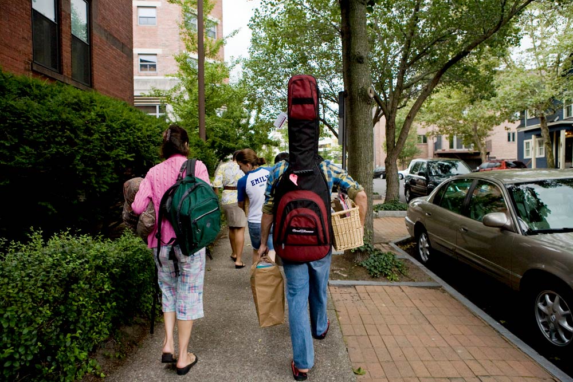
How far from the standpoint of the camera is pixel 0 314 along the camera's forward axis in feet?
7.77

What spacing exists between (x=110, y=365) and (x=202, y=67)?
8.48 metres

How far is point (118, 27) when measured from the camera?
35.8 feet

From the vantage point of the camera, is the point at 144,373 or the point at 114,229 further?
the point at 114,229

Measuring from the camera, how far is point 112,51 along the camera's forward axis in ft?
34.6

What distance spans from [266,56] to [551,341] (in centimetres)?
1697

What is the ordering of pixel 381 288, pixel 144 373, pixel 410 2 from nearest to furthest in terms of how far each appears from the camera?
pixel 144 373, pixel 381 288, pixel 410 2

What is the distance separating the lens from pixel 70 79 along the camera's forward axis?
28.0 ft

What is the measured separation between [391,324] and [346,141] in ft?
11.2

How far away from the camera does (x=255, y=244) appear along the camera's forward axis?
5430 mm

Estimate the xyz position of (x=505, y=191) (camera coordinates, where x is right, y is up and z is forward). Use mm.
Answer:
(2628, 0, 4938)

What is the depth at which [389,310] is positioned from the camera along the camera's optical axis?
462 centimetres

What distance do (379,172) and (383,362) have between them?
43704mm

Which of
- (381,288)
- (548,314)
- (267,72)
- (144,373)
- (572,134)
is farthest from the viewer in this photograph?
(572,134)

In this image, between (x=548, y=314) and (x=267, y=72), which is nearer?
(x=548, y=314)

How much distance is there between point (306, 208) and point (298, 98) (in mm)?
807

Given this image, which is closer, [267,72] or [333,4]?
[333,4]

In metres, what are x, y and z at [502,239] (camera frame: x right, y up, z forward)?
(2.43, -0.55, 4.63)

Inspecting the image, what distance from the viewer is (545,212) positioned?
4.54 m

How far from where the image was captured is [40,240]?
311 centimetres

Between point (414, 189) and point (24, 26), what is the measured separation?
1310 centimetres

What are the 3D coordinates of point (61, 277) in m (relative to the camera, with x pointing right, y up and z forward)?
(-1.49, -0.57, 2.72)

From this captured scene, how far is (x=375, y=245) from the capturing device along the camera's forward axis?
311 inches
